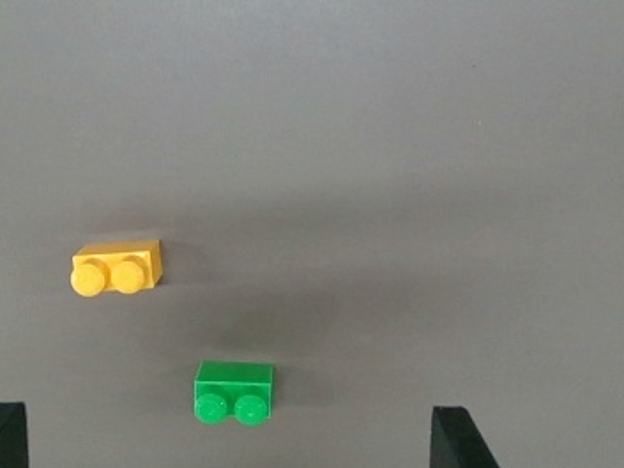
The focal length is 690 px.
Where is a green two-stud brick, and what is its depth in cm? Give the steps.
Location: (232, 389)
Edges: (194, 391), (270, 394)
Span in pixels = √((270 − 194)² + (394 − 391)²) = 76 px
True span ≈ 6.1 cm
Depth = focal length × true span / span in pixels = 690 × 6.1 / 76 = 55.4 cm
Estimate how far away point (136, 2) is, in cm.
54.6
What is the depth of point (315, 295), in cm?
58.0
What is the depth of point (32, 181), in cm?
57.1
